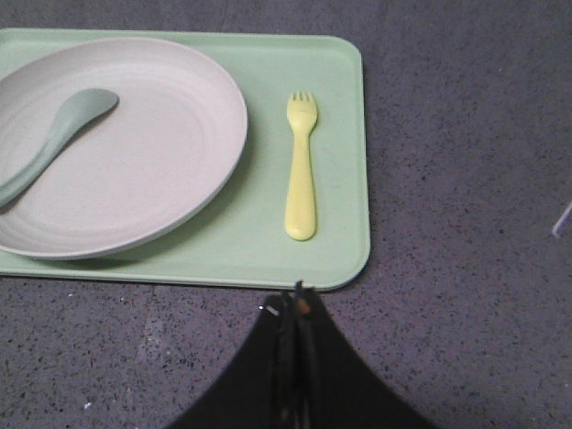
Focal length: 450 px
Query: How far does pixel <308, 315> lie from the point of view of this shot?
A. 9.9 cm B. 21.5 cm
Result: A.
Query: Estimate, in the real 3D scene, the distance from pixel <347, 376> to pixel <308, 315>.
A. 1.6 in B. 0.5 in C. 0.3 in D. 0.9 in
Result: D.
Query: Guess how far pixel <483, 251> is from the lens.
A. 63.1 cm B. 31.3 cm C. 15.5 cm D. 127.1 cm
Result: B.
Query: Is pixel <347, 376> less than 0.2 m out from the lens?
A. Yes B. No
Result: A.
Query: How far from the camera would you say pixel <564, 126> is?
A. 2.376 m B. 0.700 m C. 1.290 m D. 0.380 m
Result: D.
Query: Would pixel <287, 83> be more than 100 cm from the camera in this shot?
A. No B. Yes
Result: A.
